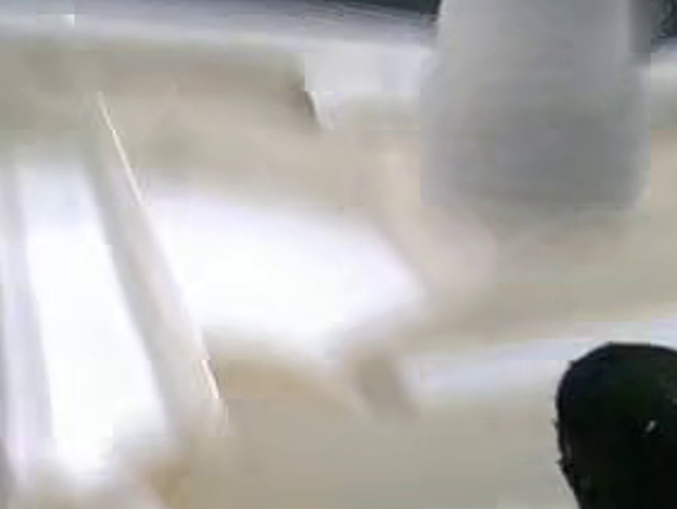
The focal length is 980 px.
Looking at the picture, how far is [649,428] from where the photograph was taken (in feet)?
0.290

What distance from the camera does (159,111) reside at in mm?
379

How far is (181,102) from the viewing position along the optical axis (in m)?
0.385

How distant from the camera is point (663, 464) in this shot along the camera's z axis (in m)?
0.086

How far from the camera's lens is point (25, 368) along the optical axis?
0.723 feet

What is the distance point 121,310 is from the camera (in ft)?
0.853

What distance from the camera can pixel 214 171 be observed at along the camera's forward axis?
0.372 metres

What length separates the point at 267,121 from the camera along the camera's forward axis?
39.0cm

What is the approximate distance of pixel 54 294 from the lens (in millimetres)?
259
